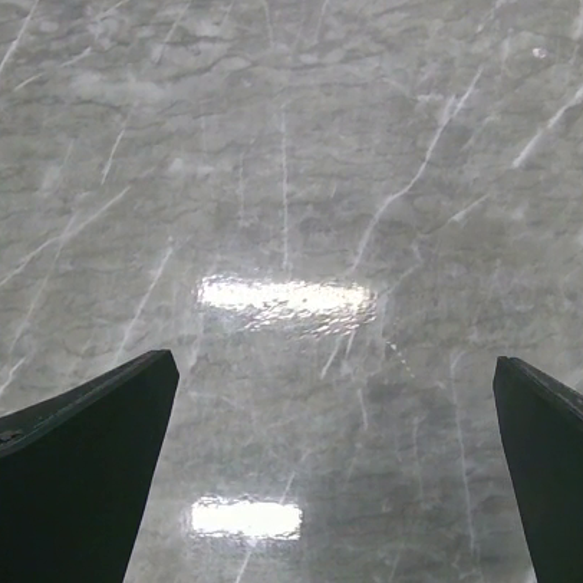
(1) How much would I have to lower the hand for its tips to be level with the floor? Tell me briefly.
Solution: The tips are 138 millimeters up.
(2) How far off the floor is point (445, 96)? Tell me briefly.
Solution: It's 0 millimeters up.
